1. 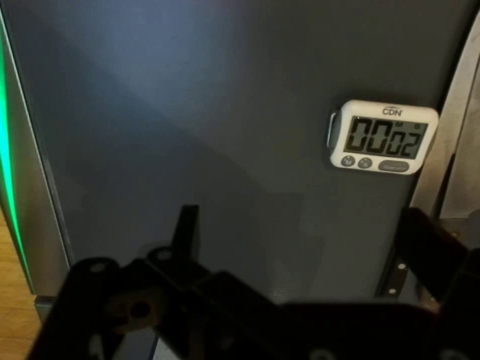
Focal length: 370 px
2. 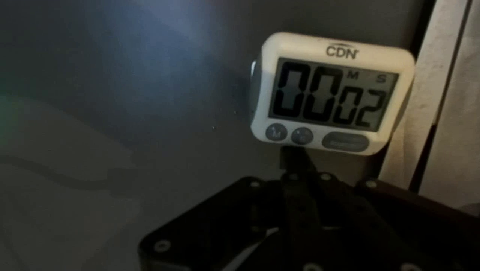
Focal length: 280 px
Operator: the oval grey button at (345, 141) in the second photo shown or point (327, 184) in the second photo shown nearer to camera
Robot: point (327, 184) in the second photo shown
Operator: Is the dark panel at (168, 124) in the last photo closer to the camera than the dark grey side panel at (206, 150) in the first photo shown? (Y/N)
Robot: Y
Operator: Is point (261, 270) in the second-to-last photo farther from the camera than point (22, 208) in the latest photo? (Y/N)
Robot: Y
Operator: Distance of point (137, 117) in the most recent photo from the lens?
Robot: around 18.9 cm
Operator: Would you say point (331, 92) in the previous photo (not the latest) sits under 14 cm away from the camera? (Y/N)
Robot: N
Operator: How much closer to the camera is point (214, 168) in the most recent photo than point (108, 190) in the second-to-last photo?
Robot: 18.9 cm
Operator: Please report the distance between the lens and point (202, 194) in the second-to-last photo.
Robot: around 38.6 cm
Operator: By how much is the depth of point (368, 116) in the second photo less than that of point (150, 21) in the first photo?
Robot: 15.4 cm
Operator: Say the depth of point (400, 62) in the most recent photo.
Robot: around 13.8 cm
